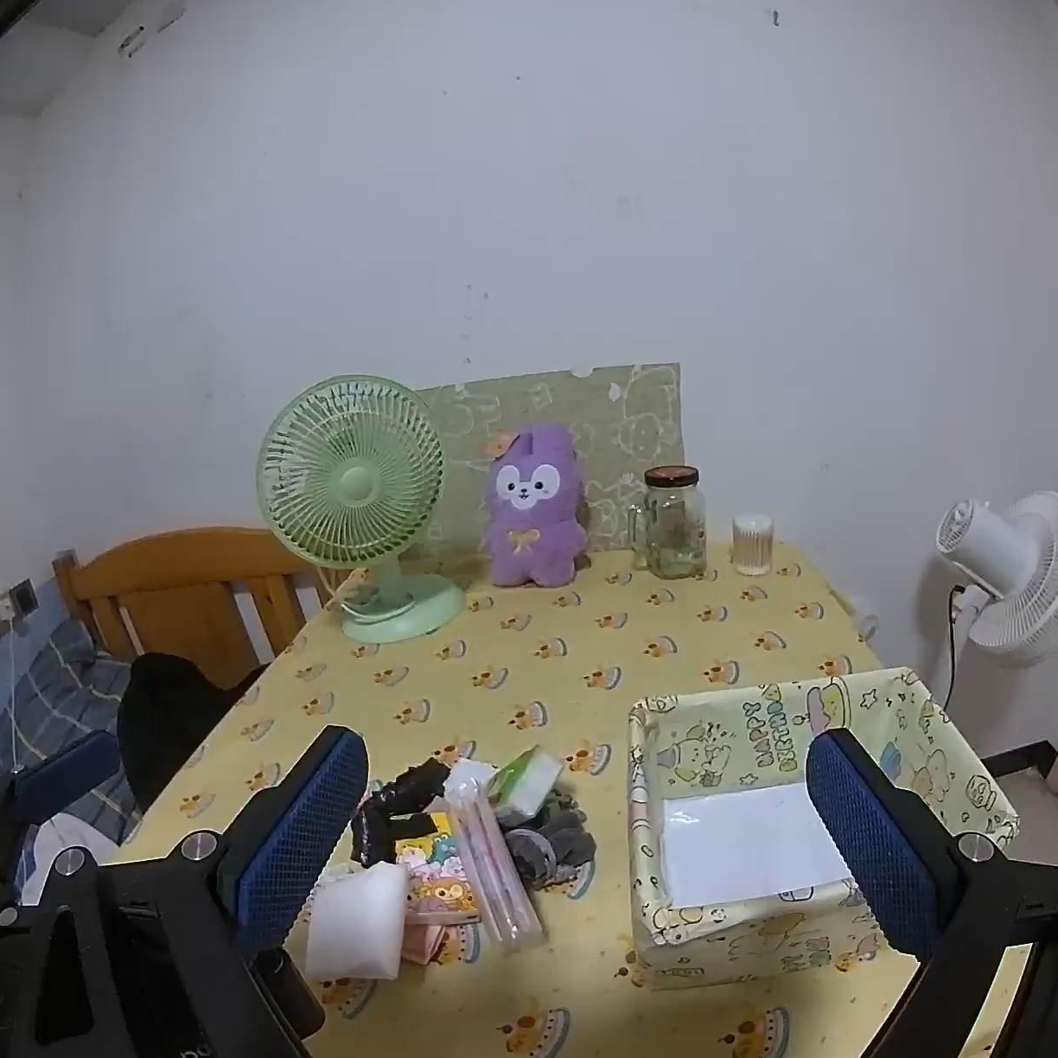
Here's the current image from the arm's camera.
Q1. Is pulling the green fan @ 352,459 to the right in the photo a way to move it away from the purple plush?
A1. No

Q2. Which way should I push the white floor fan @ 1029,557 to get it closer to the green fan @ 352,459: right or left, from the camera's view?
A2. Left

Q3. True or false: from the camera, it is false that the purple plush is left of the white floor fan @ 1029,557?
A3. False

